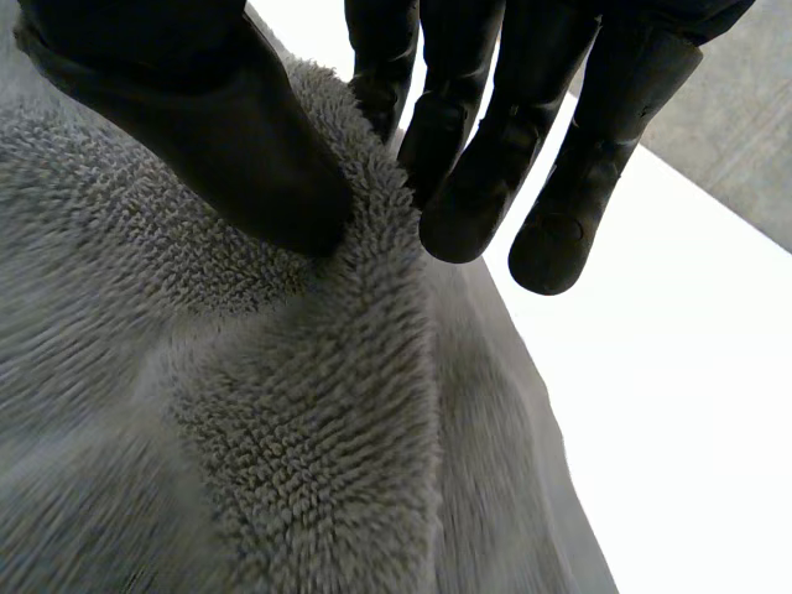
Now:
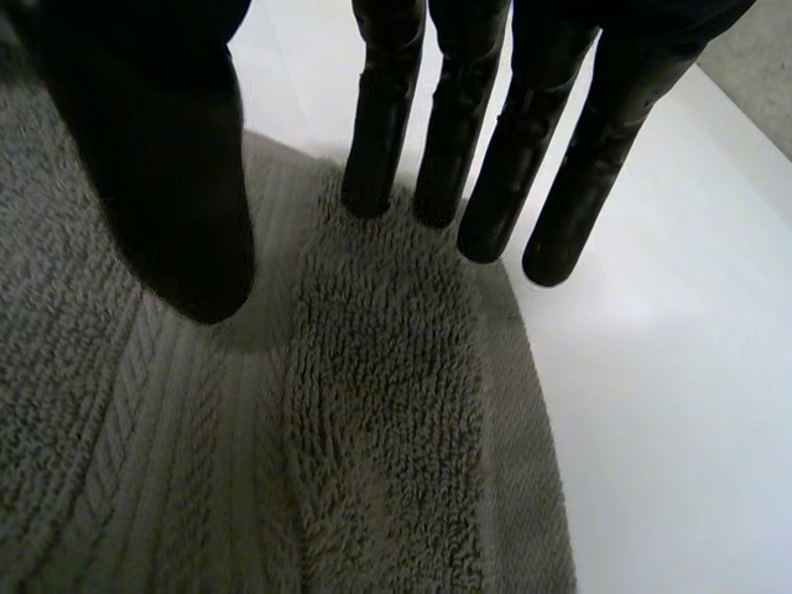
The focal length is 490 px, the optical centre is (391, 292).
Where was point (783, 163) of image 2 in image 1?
[651, 157]
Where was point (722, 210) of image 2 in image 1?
[616, 211]
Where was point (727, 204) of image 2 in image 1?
[619, 204]
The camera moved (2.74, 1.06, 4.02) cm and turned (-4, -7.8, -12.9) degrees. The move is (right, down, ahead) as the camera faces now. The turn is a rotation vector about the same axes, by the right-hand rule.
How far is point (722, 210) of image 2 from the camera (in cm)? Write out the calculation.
In image 1: (616, 211)
Lens distortion: small
Without the rotation = (616, 211) rotated by (4, 7.8, 12.9) degrees = (723, 233)
Disparity in y = 233 - 210 = 23 px
Pixels from centre = 233 - 292 = -59 px
Depth = (focal length * move down - pixels from centre * move ahead) / disparity = (490 * 1.06 - (-59) * 4.02) / 23 = (519.4 - (-237.18)) / 23 = 756.58 / 23 = 32.9 cm
